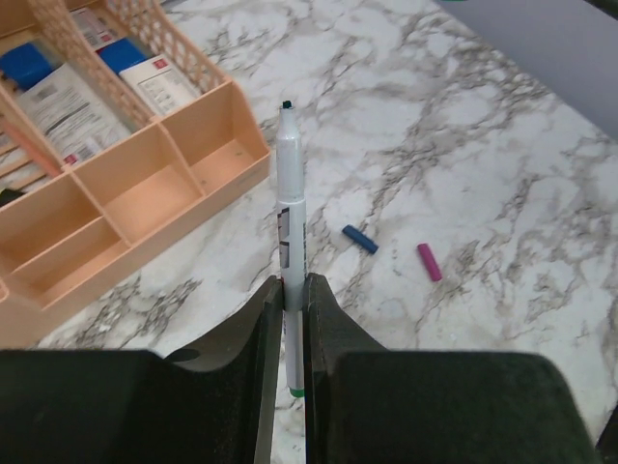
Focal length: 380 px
### Say which is more distant from the camera: the spot at column 169, row 200 or the spot at column 547, row 218.
spot at column 547, row 218

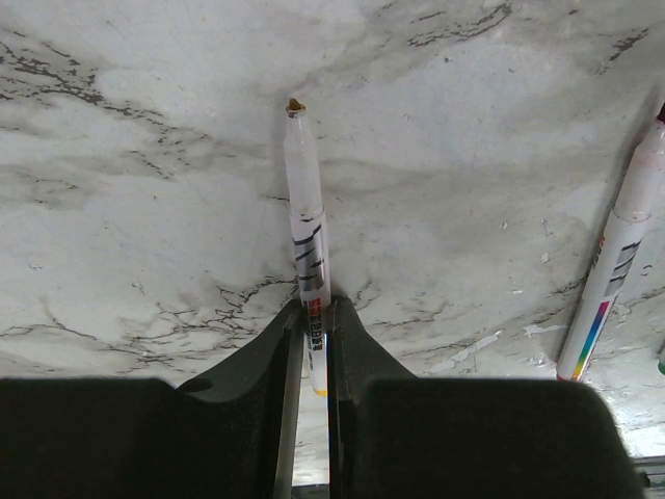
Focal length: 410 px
### Say which is more distant from the camera: the spot at column 334, row 247 or the spot at column 52, row 110.
spot at column 334, row 247

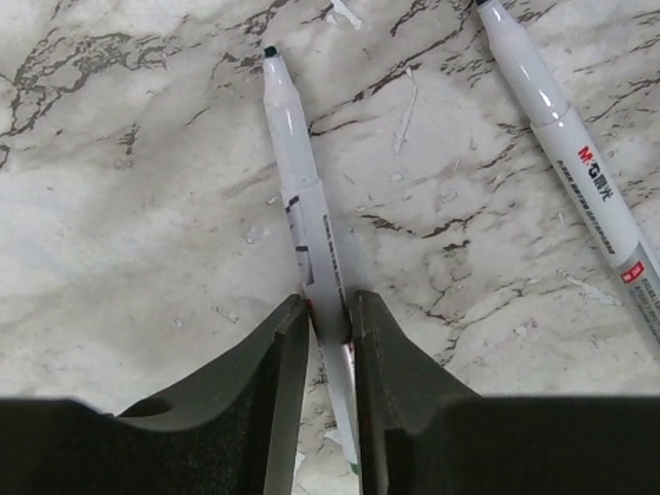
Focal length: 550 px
### Say which is more distant from the camera: the spot at column 320, row 83 or the spot at column 437, row 322.
spot at column 437, row 322

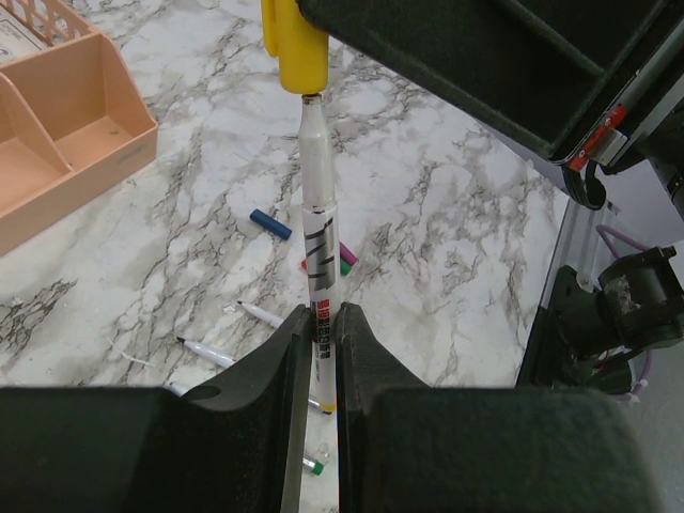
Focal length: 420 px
### Say which is more distant from the camera: the spot at column 560, row 89 or the spot at column 213, row 64.
spot at column 213, row 64

